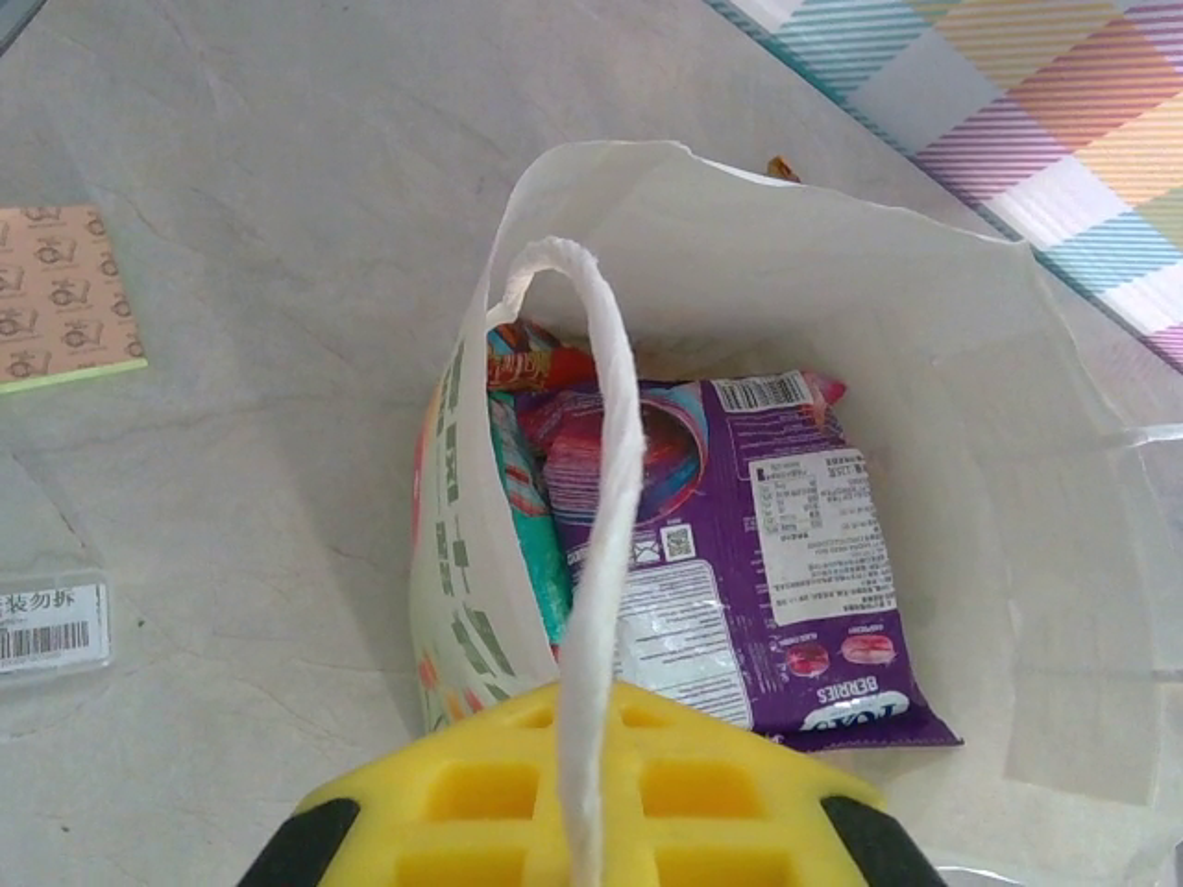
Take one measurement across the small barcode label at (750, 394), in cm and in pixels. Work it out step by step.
True span ≈ 3.4 cm
Edge pixels: (719, 398), (806, 388)
Span in pixels = sqrt((806 - 719)^2 + (398 - 388)^2) = 88 px
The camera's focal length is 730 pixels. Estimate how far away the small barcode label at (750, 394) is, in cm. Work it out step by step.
Depth = focal length * true span / span in pixels = 730 * 3.4 / 88 = 28.2 cm
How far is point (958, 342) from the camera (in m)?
0.247
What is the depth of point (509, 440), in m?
0.269
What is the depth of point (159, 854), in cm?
30.1
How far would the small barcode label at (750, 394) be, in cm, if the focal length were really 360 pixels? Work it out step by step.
Depth = focal length * true span / span in pixels = 360 * 3.4 / 88 = 13.9 cm
